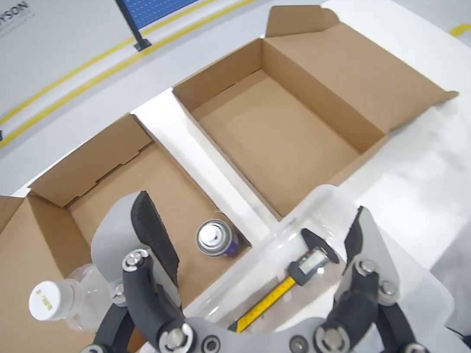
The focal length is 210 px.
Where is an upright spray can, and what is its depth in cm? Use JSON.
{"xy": [214, 238], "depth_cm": 22.6}
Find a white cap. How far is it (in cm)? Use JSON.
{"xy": [65, 299], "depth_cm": 14.9}
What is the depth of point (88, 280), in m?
0.183
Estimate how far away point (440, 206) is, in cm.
34.3
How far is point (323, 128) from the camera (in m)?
0.400
